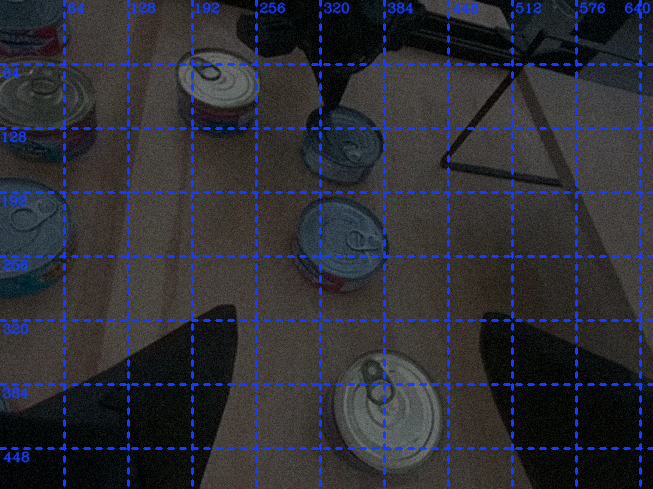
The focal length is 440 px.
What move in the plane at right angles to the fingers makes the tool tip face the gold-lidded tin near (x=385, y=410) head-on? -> right by 3.4 cm, down by 16.2 cm
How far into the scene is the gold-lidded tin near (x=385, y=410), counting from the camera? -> ~31.3 cm
